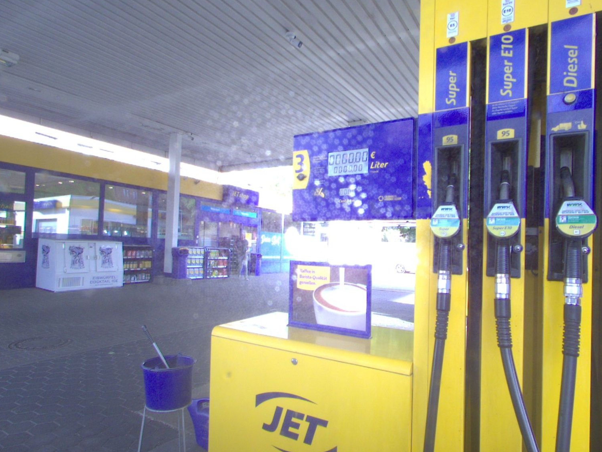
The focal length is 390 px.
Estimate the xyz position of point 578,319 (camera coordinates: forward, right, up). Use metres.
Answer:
(7.10, 4.88, -1.58)

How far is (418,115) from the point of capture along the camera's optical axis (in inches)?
48.4

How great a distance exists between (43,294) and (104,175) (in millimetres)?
3721

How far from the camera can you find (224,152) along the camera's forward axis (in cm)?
1491

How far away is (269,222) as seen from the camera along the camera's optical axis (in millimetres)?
26842

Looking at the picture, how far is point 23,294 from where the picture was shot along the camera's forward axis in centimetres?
851

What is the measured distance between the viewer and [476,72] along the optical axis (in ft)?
4.22

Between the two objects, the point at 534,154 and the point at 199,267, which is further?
the point at 199,267

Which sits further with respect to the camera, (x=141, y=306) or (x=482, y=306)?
(x=141, y=306)

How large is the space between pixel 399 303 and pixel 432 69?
1020cm

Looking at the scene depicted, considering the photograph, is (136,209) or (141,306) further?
(136,209)

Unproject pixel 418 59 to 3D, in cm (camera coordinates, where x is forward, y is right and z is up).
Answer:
(120, 35, 48)

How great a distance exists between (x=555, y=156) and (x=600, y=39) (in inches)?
13.3

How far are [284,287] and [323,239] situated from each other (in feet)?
40.4

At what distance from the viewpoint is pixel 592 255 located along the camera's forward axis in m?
1.10

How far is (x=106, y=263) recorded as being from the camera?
10176 mm

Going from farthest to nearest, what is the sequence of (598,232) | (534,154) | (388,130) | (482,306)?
(482,306), (388,130), (534,154), (598,232)

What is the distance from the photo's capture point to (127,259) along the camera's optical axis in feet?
38.3

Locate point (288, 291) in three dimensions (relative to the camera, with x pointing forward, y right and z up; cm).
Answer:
(1236, -41, -199)

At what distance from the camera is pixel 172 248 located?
12177 millimetres

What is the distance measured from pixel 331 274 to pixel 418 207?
19825 mm

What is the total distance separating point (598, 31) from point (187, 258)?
12.0m

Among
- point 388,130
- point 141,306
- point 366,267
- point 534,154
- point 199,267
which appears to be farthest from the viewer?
point 366,267
